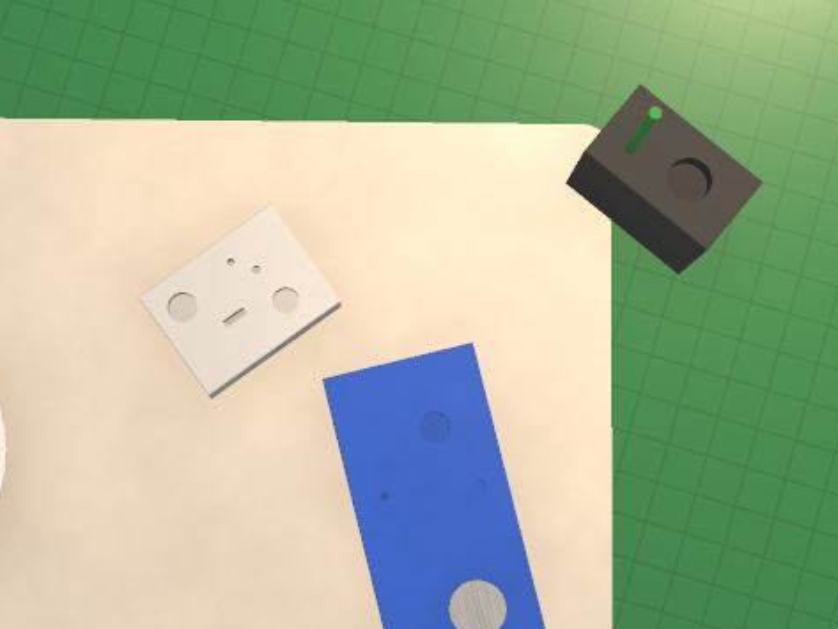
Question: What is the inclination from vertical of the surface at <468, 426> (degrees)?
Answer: Approximately 90 deg.

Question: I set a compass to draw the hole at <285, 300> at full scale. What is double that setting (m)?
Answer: Approximately 0.014 m.

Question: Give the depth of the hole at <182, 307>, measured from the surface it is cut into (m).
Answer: Approximately 0.006 m.

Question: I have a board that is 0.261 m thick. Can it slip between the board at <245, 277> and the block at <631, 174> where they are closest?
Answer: Nope.

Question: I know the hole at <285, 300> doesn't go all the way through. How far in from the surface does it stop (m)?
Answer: Approximately 0.005 m.

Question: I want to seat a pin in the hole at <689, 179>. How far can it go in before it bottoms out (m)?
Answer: Approximately 0.011 m.

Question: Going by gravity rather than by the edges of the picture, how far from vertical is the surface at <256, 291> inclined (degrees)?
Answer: Approximately 90 deg.

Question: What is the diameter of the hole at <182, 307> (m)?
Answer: Approximately 0.017 m.

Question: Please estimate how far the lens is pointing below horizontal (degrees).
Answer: Approximately 80 deg.

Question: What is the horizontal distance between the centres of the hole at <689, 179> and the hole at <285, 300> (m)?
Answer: Approximately 0.215 m.

